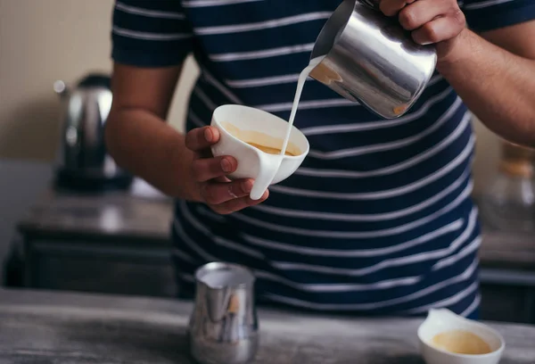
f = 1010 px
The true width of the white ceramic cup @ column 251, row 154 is 0.11 m.
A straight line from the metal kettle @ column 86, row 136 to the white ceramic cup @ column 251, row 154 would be 1.16 m long.
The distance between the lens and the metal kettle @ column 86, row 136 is 2.14 m.
